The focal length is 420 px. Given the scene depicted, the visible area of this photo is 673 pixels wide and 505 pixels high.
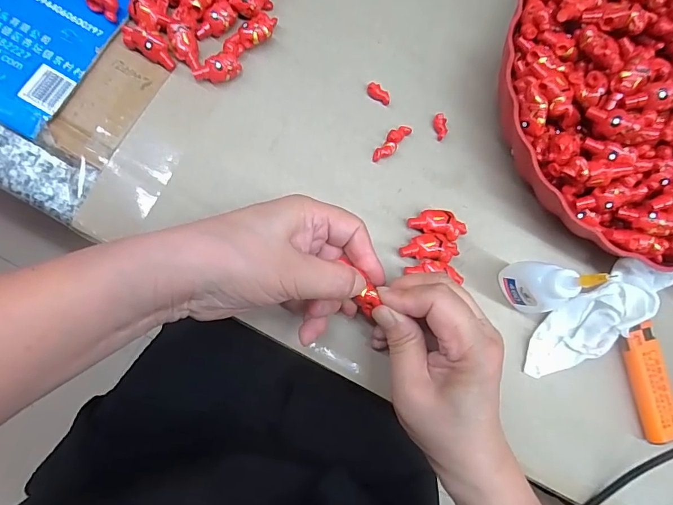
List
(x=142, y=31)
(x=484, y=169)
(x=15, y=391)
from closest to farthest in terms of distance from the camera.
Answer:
1. (x=15, y=391)
2. (x=142, y=31)
3. (x=484, y=169)

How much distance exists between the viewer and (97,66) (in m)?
0.277

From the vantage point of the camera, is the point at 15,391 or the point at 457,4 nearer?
the point at 15,391

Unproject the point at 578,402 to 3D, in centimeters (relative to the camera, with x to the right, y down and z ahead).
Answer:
(16.7, 10.3, 29.3)

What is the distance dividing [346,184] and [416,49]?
12.1 centimetres

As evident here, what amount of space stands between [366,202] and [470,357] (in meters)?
0.125

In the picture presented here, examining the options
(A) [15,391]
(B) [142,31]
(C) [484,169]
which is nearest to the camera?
(A) [15,391]

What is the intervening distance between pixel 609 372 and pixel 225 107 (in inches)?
12.63

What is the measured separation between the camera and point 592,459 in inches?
11.39

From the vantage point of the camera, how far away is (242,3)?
0.287 metres

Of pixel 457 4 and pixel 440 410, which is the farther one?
pixel 457 4

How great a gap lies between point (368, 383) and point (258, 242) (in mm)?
128

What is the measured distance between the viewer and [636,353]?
0.955ft

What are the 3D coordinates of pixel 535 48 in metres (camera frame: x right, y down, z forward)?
(0.124, -0.127, 0.265)

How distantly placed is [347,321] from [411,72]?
18.7cm

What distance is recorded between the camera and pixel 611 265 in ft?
0.975

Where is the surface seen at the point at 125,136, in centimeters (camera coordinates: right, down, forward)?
(-13.7, -7.5, 27.6)

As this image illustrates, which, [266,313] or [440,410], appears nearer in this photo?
[440,410]

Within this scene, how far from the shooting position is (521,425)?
11.26 inches

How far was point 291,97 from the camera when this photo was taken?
0.292m

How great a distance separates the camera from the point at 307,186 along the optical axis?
287mm

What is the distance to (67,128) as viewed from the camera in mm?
268

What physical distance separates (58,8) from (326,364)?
292 mm
